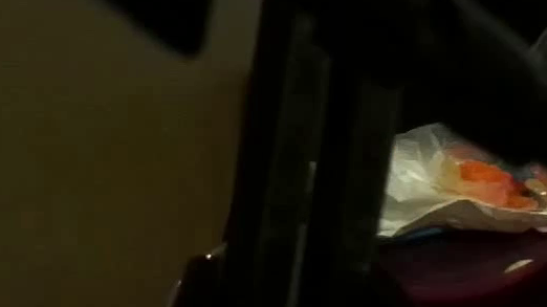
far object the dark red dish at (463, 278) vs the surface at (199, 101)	the surface at (199, 101)
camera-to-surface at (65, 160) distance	47.6 centimetres
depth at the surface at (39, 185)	44.1 centimetres
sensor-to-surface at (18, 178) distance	42.1 centimetres
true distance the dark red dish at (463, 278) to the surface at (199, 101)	29.1 centimetres
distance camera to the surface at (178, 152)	67.0 centimetres
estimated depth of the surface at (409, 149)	67.1 centimetres
